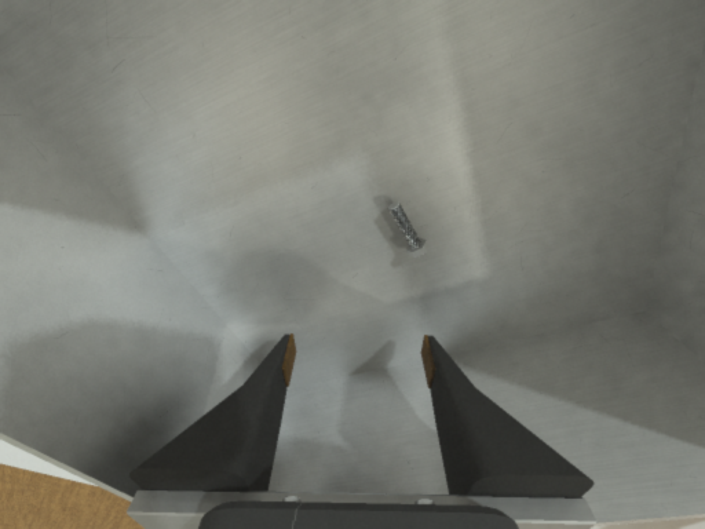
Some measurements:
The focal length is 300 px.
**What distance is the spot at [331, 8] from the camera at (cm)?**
8.3

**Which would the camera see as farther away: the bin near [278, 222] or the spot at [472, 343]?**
spot at [472, 343]

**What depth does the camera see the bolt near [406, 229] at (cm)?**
11.4

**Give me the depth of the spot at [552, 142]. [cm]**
10.1

